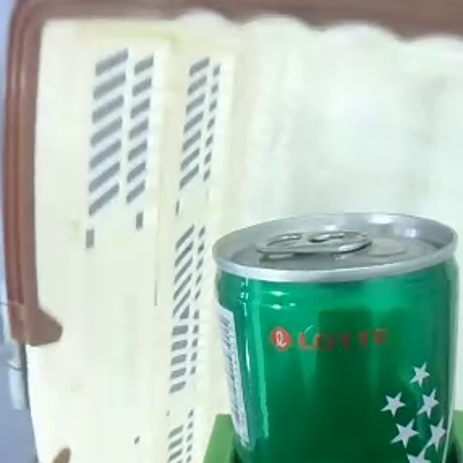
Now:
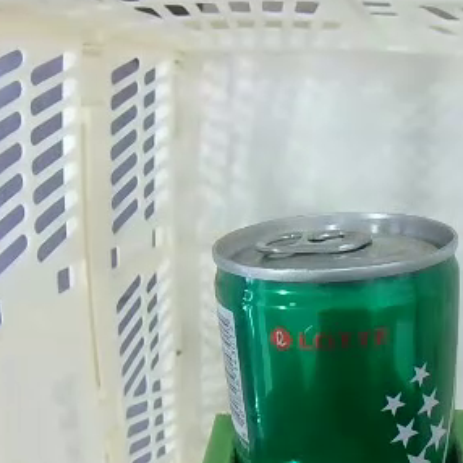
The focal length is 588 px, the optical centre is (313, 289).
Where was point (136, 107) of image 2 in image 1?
[205, 94]
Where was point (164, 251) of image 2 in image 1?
[213, 208]
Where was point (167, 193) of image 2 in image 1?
[220, 162]
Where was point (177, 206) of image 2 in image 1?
[227, 173]
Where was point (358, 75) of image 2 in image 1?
[380, 83]
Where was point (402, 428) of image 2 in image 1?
moved
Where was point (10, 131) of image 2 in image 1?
[116, 108]
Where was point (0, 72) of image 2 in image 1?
[113, 64]
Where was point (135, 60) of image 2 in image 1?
[207, 58]
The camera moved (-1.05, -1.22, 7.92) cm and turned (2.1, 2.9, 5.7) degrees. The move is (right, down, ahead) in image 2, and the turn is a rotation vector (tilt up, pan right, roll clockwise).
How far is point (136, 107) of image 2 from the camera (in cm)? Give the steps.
In image 1: (205, 94)
Lens distortion: too large to triangulate
Estimated depth ≈ 25.9 cm
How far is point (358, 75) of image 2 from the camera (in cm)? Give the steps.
In image 1: (380, 83)
Lens distortion: too large to triangulate
Estimated depth ≈ 27.5 cm
